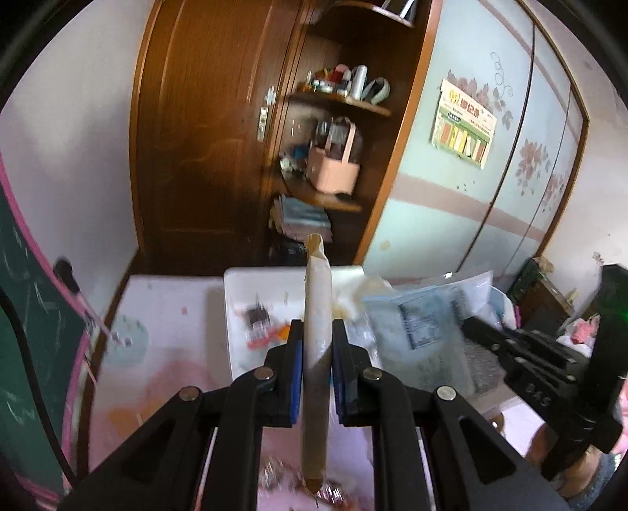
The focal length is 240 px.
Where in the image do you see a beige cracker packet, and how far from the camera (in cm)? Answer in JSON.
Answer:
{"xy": [318, 315], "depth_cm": 10.4}

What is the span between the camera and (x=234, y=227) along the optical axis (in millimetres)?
1521

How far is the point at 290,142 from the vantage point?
4.132ft

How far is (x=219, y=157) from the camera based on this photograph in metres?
1.22

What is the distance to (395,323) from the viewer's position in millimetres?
194

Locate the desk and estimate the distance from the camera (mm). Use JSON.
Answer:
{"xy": [165, 315], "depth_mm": 399}

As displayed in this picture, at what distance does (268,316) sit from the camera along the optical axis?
1.482 ft

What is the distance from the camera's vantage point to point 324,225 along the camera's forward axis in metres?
1.25

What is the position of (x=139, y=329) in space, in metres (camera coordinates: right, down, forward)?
(-0.323, 0.116, 0.354)

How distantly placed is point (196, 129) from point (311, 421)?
1.45 metres

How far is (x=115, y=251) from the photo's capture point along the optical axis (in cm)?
102.3

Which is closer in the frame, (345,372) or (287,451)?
(345,372)

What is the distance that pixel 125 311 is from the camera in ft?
1.22

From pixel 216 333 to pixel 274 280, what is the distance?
0.15 meters

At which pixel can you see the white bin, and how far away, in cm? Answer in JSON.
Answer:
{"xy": [251, 283], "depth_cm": 44.5}

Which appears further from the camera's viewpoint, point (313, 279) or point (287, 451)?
point (287, 451)

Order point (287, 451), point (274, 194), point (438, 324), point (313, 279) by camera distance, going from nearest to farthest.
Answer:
point (313, 279)
point (438, 324)
point (287, 451)
point (274, 194)

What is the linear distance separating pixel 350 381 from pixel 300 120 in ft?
4.61

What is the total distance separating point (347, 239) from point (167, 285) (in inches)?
32.45

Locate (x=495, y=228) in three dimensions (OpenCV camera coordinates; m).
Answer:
(1.175, -0.246, 1.206)
